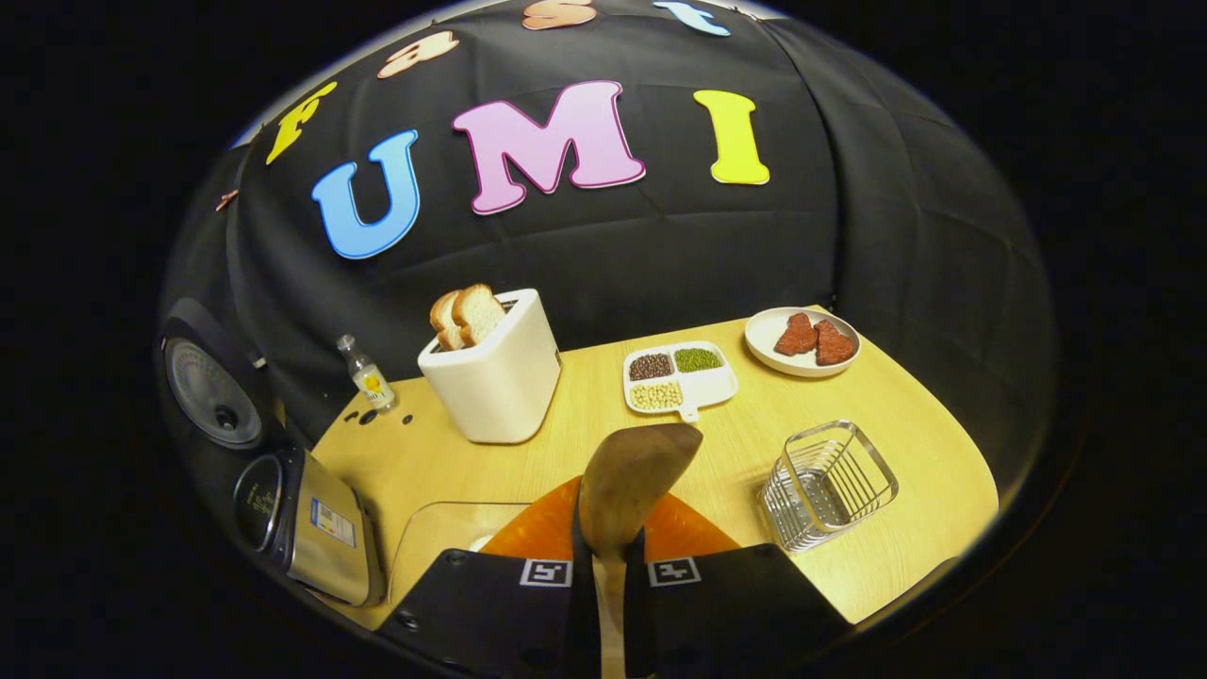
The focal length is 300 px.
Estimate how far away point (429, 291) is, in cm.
55.8
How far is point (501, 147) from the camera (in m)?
0.436
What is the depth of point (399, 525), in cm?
25.1
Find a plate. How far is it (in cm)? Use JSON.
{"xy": [705, 385], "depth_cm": 40.1}
